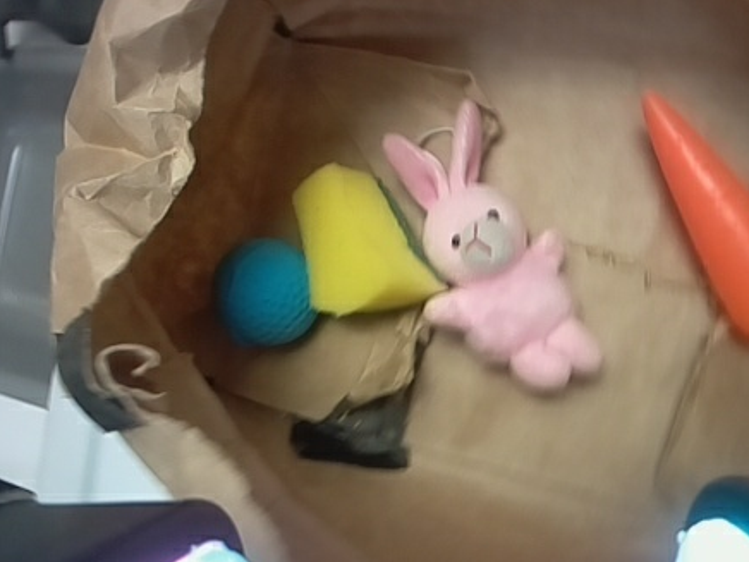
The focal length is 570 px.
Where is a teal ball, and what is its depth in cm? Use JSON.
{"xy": [268, 293], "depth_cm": 20.7}
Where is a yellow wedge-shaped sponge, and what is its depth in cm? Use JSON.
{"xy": [356, 236], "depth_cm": 19.7}
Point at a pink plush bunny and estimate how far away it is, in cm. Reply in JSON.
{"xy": [497, 268], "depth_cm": 19.5}
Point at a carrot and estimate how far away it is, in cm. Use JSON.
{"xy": [732, 226], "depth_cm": 19.2}
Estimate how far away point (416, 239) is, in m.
0.217
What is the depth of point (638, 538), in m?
0.217
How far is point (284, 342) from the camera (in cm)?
22.0
